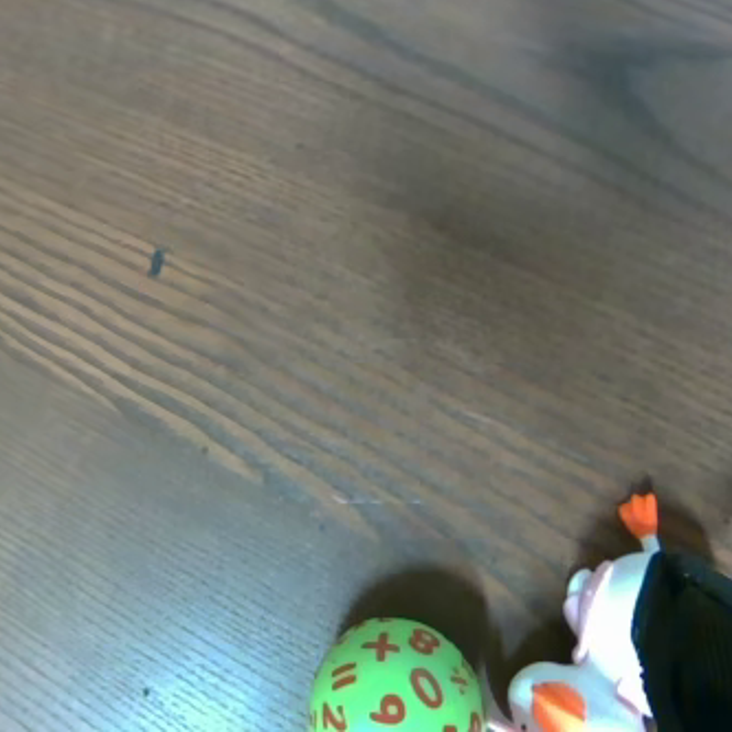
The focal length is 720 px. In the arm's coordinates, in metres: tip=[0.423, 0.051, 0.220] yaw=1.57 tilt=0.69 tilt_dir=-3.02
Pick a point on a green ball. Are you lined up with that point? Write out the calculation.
Green ball: pixel (394, 684)
Going straight down, the gripper lands at: (331, 530)
Error right in the picture ≈ 0.023 m
Error up in the picture ≈ -0.051 m
Picture right, in the arm's axes = (cos(yaw), sin(yaw)) = (cos(1.57), sin(1.57)) = (0.001, 1.000)
Picture up, in the arm's axes = (-sin(yaw), cos(yaw)) = (-1.000, 0.001)
Move = error right × picture right + error up × picture up = 0.023 × (0.001, 1.000) + (-0.051) × (-1.000, 0.001) = (0.051, 0.023) m
Goal = tip + move = (0.423, 0.051) + (0.051, 0.023) = (0.474, 0.074) m
Distance to move = √(0.051² + 0.023²) = 0.056 m
Lined up (within 0.02 m)? 0.056 ≥ 0.02, so no
